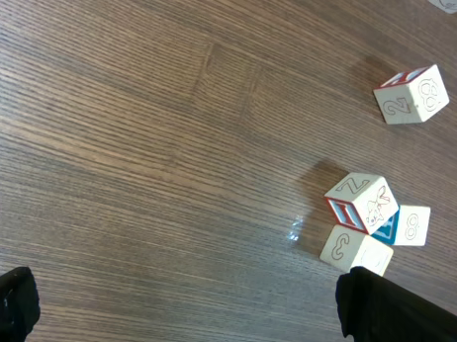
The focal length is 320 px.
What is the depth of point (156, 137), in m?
0.197
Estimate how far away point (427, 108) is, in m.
0.220
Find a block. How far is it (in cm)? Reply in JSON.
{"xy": [412, 96], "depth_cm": 21.6}
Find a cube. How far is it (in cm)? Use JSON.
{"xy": [353, 249], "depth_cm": 21.9}
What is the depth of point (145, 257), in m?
0.201
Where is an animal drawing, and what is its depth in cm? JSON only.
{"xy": [382, 200], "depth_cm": 21.6}
